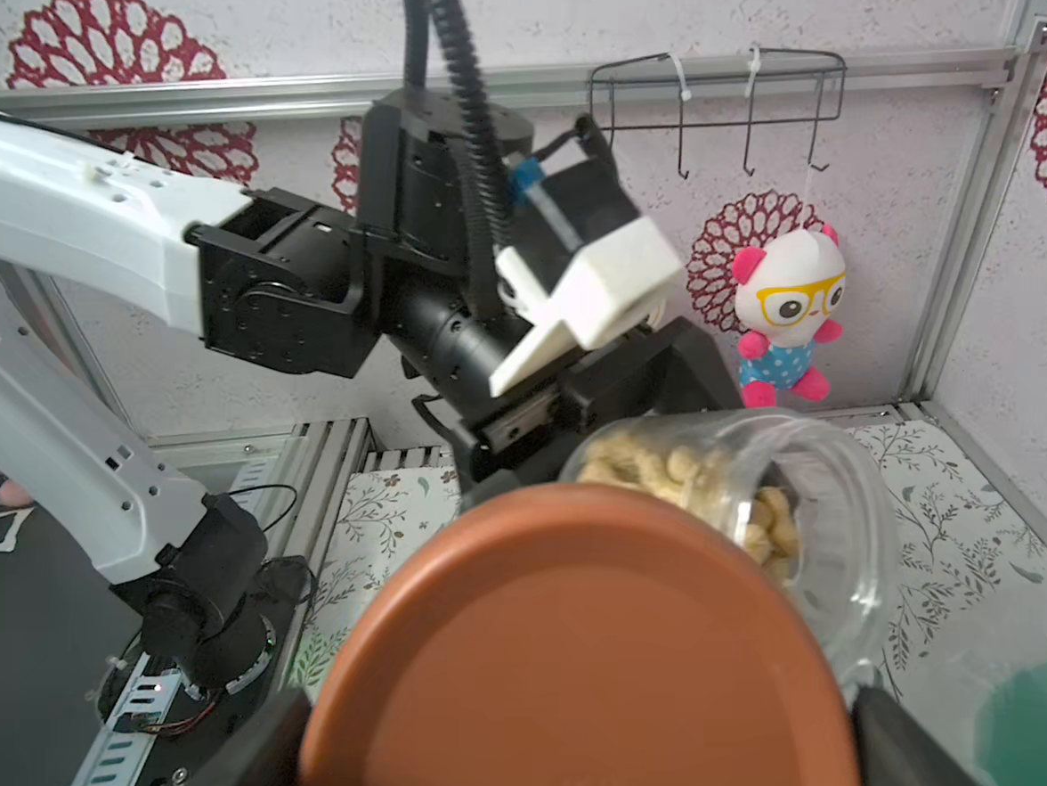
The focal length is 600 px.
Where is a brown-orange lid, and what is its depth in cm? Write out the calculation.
Location: (580, 757)
Endpoints: (315, 708), (844, 708)
Size in the image = 844 - 315 = 529 px
Physical size ≈ 7.2 cm
Depth = focal length * physical size / size in the image = 600 * 7.2 / 529 = 8.2 cm
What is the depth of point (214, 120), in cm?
55.7
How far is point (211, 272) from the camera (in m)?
0.254
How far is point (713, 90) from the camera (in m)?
0.573
